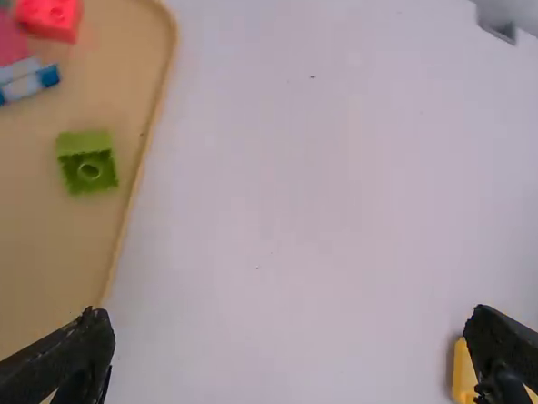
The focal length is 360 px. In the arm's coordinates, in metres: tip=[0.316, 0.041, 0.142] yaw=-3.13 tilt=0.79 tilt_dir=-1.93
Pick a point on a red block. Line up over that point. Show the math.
Red block: at (49, 8)
Where the gripper would land: (200, 309)
Error right in the picture ≈ -0.116 m
Error up in the picture ≈ 0.196 m
Picture right, in the arm's axes = (cos(yaw), sin(yaw)) = (cos(-3.13), sin(-3.13)) = (-1.000, -0.012)
Picture up, in the arm's axes = (-sin(yaw), cos(yaw)) = (0.012, -1.000)
Move = error right * picture right + error up * picture up = -0.116 * (-1.000, -0.012) + 0.196 * (0.012, -1.000) = (0.118, -0.195) m
Goal = tip + move = (0.316, 0.041) + (0.118, -0.195) = (0.434, -0.154) m
Length of the move = sqrt(0.118^2 + (-0.195)^2) = 0.228 m
Lined up before the move (within 0.02 m)? 0.228 >= 0.02, so no
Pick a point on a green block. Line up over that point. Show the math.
Green block: at (86, 164)
Where the gripper would land: (200, 309)
Error right in the picture ≈ -0.080 m
Error up in the picture ≈ 0.089 m
Picture right, in the arm's axes = (cos(yaw), sin(yaw)) = (cos(-3.13), sin(-3.13)) = (-1.000, -0.012)
Picture up, in the arm's axes = (-sin(yaw), cos(yaw)) = (0.012, -1.000)
Move = error right * picture right + error up * picture up = -0.080 * (-1.000, -0.012) + 0.089 * (0.012, -1.000) = (0.081, -0.088) m
Goal = tip + move = (0.316, 0.041) + (0.081, -0.088) = (0.397, -0.047) m
Length of the move = sqrt(0.081^2 + (-0.088)^2) = 0.120 m
Lined up before the move (within 0.02 m)? 0.120 >= 0.02, so no
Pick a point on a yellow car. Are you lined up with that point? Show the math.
Yellow car: at (465, 374)
Where the gripper would land: (200, 309)
Error right in the picture ≈ 0.224 m
Error up in the picture ≈ -0.059 m
Picture right, in the arm's axes = (cos(yaw), sin(yaw)) = (cos(-3.13), sin(-3.13)) = (-1.000, -0.012)
Picture up, in the arm's axes = (-sin(yaw), cos(yaw)) = (0.012, -1.000)
Move = error right * picture right + error up * picture up = 0.224 * (-1.000, -0.012) + (-0.059) * (0.012, -1.000) = (-0.225, 0.056) m
Goal = tip + move = (0.316, 0.041) + (-0.225, 0.056) = (0.091, 0.097) m
Length of the move = sqrt((-0.225)^2 + 0.056^2) = 0.232 m
Lined up (within 0.02 m)? 0.232 >= 0.02, so no
